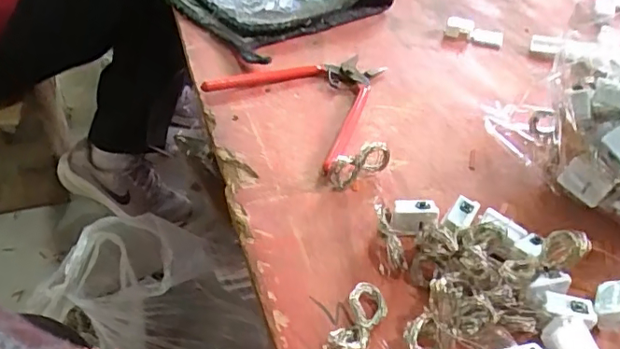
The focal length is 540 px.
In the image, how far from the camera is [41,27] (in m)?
0.92

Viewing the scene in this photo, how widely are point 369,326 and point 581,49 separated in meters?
0.38

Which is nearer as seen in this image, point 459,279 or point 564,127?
point 459,279

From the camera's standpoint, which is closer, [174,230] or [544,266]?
[544,266]

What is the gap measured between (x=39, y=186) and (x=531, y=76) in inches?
35.60

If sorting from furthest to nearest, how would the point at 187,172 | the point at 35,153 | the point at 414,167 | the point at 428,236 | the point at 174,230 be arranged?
the point at 187,172, the point at 35,153, the point at 174,230, the point at 414,167, the point at 428,236

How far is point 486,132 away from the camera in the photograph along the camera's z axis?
0.42 meters

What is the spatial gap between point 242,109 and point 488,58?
272 millimetres

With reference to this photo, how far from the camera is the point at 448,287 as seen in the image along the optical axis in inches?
10.72

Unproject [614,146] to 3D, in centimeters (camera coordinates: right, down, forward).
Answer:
(17.3, -1.6, 30.7)

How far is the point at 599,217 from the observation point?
0.35 metres

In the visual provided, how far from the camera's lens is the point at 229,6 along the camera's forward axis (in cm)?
55.2

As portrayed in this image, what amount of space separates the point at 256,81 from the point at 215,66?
0.136 feet

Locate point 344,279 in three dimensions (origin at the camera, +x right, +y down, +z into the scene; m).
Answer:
(0.020, 0.060, 0.312)

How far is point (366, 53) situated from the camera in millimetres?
516

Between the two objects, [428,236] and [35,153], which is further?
[35,153]

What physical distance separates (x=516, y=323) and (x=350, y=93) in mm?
244

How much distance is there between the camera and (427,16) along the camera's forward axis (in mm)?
607

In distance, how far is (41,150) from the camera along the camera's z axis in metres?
1.02

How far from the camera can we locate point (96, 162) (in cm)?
101.4

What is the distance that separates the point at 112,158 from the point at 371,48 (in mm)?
648

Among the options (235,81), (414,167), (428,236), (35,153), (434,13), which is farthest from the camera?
(35,153)

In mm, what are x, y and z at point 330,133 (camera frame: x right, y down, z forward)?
(16, -31, 419)
